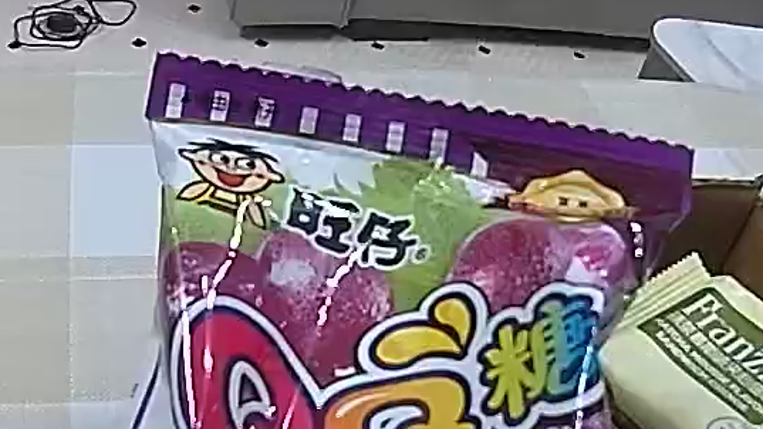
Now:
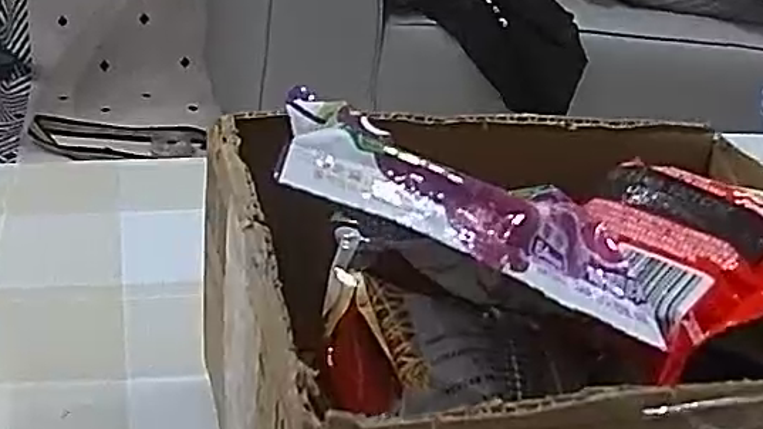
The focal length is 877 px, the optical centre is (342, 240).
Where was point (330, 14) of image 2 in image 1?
out of view
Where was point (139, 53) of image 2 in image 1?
out of view
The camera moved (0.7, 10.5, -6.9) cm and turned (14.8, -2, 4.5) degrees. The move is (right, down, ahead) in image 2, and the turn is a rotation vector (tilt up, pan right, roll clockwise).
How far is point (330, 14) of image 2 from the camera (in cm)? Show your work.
Match in image 1: out of view, so can't triangulate
Depth ≈ 165.4 cm
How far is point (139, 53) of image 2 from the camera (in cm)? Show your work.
Match in image 1: out of view, so can't triangulate
Depth ≈ 241.3 cm
